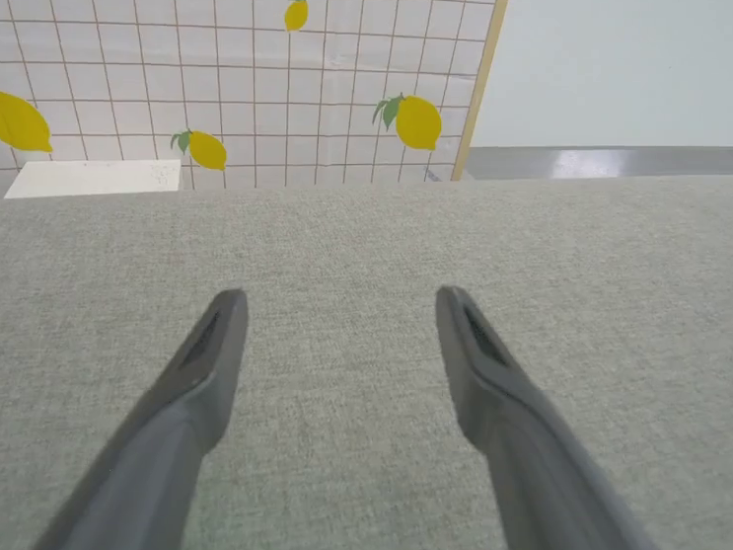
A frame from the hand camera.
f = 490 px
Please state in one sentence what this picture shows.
The picture shows two gripper fingers over an empty, fabric-like grey surface, with a lemon-decorated grid backdrop behind it.
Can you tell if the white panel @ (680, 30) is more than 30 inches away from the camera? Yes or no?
Yes
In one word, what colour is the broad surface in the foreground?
Grey
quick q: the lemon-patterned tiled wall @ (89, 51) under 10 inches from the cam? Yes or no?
No
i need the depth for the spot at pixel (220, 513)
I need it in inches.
4.4 inches
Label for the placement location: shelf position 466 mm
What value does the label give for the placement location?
The label gives a value of 466 mm.
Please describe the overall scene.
A broad, textured grey surface fills most of the view, with two blurred dark gripper fingers extending over it from the bottom edge. Behind it is a white backdrop with a brown grid and yellow lemons, and a plain pale area lies to the right. No objects are resting on the open part of the surface between the fingers.
